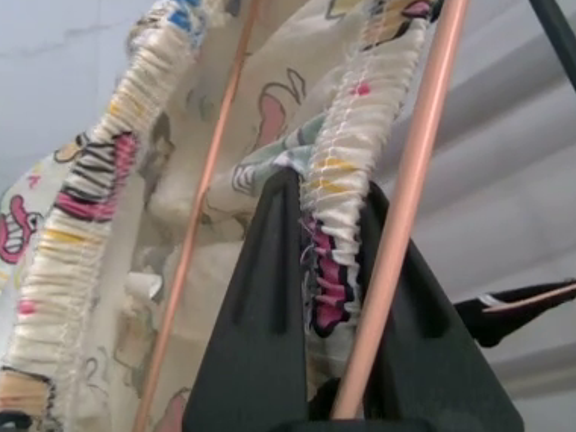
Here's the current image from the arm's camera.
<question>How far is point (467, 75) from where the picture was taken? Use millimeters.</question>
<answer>Around 1155 millimeters.</answer>
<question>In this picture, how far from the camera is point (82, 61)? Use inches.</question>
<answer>Around 57.0 inches.</answer>
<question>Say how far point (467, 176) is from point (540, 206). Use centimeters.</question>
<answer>Around 18.5 centimeters.</answer>
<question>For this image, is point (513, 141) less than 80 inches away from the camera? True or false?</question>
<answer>True.</answer>
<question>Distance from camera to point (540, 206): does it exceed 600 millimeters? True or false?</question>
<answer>True.</answer>
